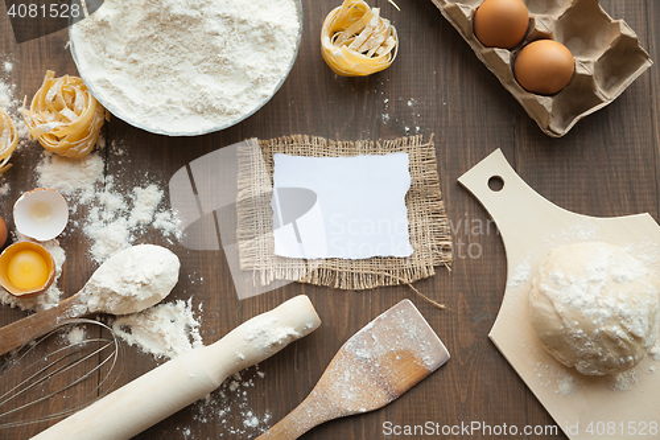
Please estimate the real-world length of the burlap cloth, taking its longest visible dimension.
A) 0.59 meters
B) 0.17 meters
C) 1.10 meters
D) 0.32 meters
B)
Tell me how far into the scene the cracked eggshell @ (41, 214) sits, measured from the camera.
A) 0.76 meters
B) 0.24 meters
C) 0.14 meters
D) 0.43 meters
D)
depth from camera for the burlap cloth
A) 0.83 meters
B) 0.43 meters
B)
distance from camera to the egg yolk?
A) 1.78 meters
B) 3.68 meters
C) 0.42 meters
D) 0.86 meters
C)
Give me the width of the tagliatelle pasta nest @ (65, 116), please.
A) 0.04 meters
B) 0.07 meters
B)
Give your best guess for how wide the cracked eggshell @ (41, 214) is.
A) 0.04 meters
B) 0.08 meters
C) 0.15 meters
A)
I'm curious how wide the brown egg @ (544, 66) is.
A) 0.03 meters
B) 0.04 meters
B)
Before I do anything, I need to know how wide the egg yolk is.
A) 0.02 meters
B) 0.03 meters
B)
